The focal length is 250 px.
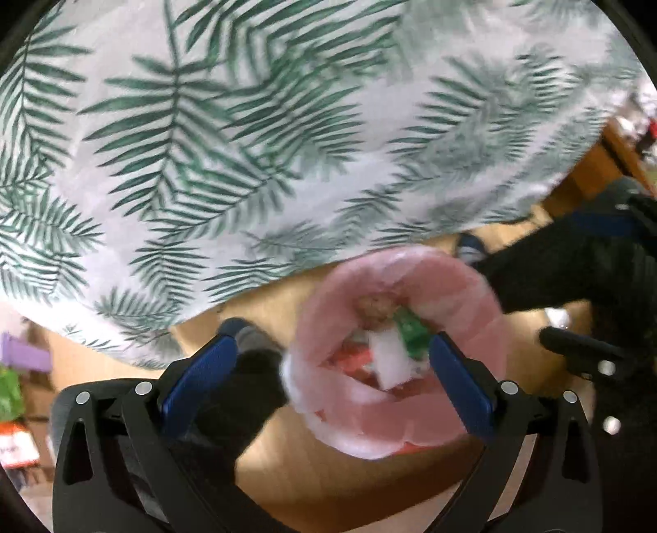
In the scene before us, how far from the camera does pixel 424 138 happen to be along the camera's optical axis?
16.9cm

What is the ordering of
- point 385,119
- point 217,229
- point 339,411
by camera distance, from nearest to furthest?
point 385,119 → point 217,229 → point 339,411

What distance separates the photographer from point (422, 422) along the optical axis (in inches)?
12.48

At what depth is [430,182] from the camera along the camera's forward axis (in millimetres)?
230

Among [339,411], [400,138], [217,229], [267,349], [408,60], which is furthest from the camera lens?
[267,349]

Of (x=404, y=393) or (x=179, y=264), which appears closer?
(x=179, y=264)

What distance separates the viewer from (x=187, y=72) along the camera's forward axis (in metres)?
0.077

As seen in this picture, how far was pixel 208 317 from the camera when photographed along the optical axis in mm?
661

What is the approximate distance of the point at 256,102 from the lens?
0.364 feet

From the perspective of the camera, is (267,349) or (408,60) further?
(267,349)

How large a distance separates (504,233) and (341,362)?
2.142 feet

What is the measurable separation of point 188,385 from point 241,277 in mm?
214

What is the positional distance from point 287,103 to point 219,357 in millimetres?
134

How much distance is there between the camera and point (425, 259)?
365mm

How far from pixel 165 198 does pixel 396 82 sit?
170 mm

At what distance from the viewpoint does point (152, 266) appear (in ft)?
0.653

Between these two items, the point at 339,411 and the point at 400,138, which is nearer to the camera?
the point at 400,138

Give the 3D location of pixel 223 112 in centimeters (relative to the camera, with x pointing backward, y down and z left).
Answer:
(-11.0, -8.3, 5.5)

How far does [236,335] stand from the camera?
578 millimetres

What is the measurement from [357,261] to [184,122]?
11.70 inches

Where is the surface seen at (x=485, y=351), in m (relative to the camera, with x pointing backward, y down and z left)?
(-0.330, 0.137, -0.257)

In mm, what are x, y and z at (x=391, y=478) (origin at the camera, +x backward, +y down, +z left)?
(-472, 556, -175)

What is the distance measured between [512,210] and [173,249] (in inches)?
19.68
